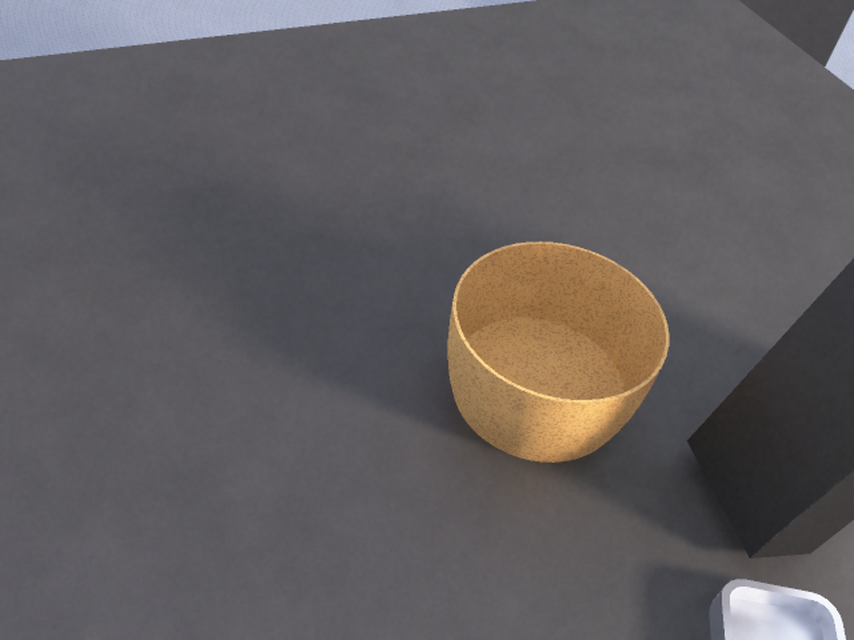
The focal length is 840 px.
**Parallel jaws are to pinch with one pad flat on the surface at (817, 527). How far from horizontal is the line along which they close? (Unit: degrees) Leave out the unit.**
0

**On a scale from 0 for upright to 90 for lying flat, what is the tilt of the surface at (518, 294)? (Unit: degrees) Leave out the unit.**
8

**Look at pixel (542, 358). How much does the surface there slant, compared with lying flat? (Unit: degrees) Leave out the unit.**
0

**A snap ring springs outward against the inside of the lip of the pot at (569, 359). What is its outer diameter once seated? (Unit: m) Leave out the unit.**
0.128

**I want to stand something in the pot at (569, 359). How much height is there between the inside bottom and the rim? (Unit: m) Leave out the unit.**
0.065

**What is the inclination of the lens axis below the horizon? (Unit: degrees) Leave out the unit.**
47

